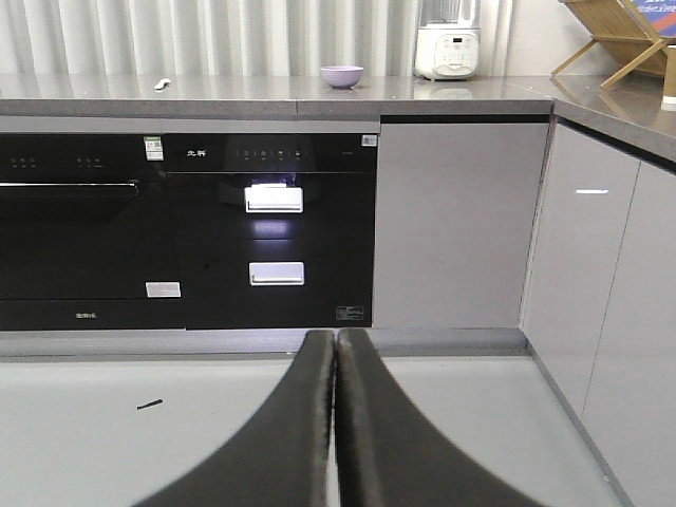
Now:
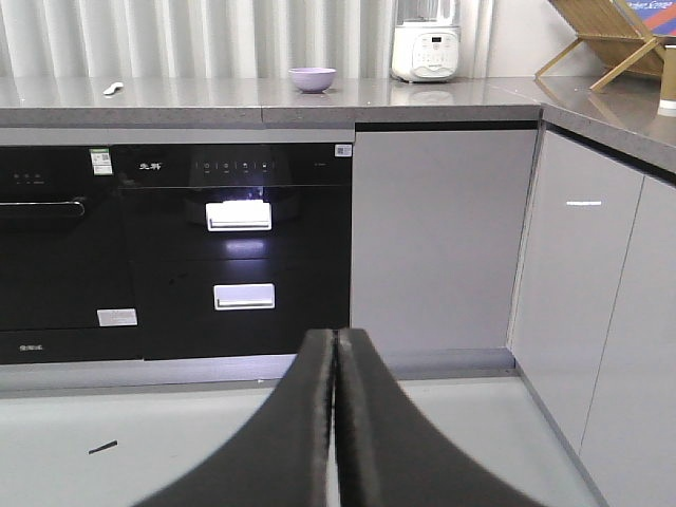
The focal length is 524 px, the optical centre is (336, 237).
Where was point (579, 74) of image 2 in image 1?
[594, 73]
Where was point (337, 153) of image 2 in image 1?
[363, 143]
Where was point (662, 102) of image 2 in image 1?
[665, 98]
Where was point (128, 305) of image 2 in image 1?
[173, 279]
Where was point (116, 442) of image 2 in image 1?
[162, 400]
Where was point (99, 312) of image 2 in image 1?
[148, 284]
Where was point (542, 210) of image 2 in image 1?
[553, 198]
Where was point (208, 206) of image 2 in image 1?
[246, 190]
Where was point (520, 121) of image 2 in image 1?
[532, 115]
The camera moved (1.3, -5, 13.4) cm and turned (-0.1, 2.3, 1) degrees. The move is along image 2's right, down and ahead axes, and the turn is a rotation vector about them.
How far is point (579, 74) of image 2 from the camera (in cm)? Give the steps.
Match in image 1: (594, 73)
Lens distortion: small
With the camera's turn undone = (594, 73) rotated by (0.1, -2.3, -1) degrees = (566, 71)
Shift in x = 566 - 579 = -13 px
Pixels from centre = 566 - 336 = 230 px
Depth = (focal length * move right - pixels from centre * move ahead) / shift = (524 * 1.3 - 230 * 13.4) / (-13) = (681.2 - 3082) / (-13) = -2400.8 / (-13) = 184.7 cm
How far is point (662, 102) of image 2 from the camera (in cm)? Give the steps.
Match in image 1: (665, 98)
Lens distortion: small
With the camera's turn undone = (665, 98) rotated by (0.1, -2.3, -1) degrees = (634, 95)
Shift in x = 634 - 662 = -28 px
Pixels from centre = 634 - 336 = 298 px
Depth = (focal length * move right - pixels from centre * move ahead) / shift = (524 * 1.3 - 298 * 13.4) / (-28) = (681.2 - 3993.2) / (-28) = -3312 / (-28) = 118.3 cm
